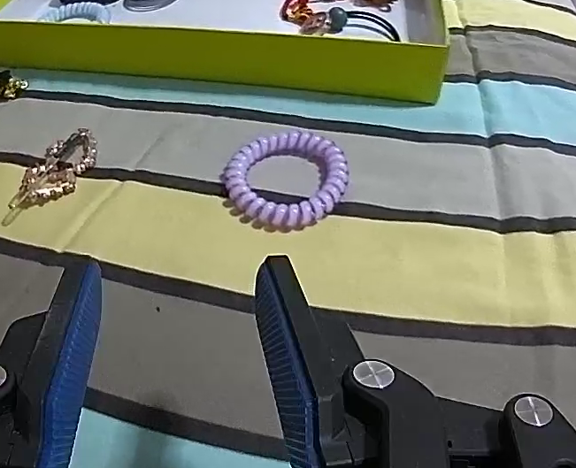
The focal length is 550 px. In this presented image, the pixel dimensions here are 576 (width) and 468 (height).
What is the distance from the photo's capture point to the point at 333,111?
266 millimetres

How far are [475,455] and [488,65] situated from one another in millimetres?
258

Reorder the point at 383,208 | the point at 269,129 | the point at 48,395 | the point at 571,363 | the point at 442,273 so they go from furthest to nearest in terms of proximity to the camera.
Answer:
the point at 269,129, the point at 383,208, the point at 442,273, the point at 571,363, the point at 48,395

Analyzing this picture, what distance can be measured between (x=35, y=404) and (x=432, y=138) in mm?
219

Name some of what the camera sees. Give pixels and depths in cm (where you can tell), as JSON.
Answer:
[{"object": "gold hair clip", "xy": [57, 175], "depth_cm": 23.2}, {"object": "table", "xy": [532, 302], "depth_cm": 19.3}, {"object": "purple spiral hair tie", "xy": [285, 180]}, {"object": "lime green tray", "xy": [203, 65], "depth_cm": 27.1}]

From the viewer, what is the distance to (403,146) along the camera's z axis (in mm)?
249

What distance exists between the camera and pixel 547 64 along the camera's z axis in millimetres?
288

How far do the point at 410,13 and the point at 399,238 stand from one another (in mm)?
184

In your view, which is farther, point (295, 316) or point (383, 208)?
point (383, 208)

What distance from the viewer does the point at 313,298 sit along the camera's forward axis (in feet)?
0.645

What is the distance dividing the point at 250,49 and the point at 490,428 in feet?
0.727

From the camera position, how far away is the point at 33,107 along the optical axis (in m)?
0.267

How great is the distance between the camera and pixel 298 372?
0.295 ft

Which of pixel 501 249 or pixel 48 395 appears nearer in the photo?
pixel 48 395

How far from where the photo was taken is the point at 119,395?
16.8cm

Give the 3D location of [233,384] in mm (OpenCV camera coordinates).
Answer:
(-16, 49, 174)

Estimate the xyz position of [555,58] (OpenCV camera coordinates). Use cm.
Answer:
(16.8, -9.6, 29.2)

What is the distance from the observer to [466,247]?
211 mm
